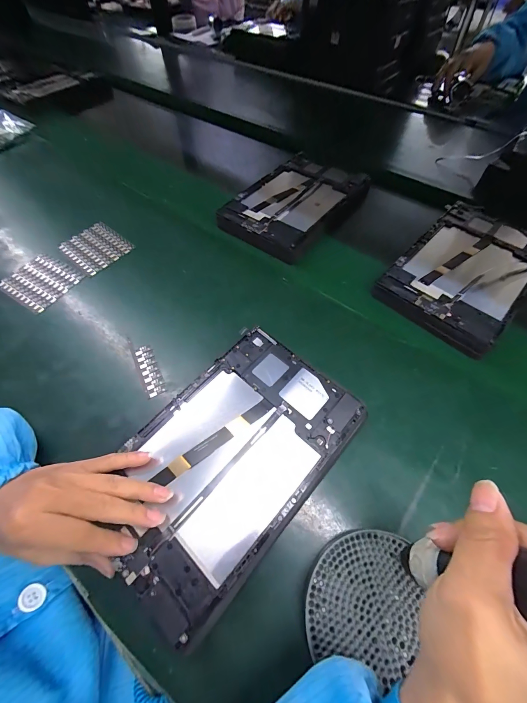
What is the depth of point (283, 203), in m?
0.474
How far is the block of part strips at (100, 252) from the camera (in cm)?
45.7
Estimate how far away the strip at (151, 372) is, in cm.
34.0
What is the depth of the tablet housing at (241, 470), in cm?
27.1
